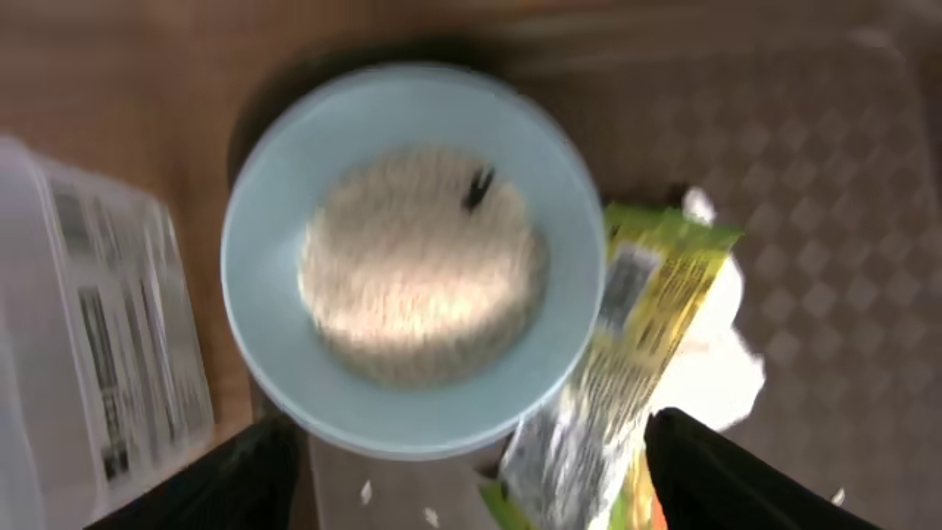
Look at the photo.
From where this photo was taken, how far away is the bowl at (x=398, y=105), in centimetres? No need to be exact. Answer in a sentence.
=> The distance from the camera to the bowl at (x=398, y=105) is 16 cm.
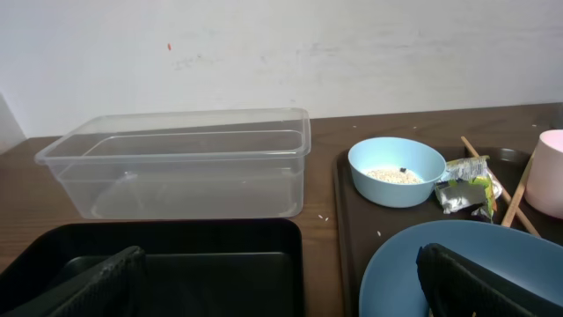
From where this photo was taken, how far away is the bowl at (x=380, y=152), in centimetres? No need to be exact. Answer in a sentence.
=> The distance from the camera to the bowl at (x=380, y=152) is 42 cm.
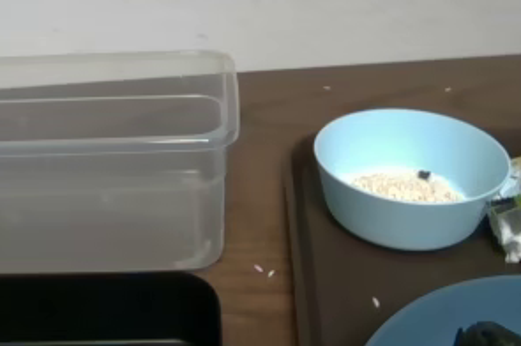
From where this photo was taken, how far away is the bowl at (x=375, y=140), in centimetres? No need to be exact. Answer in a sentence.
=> The distance from the camera to the bowl at (x=375, y=140) is 42 cm.
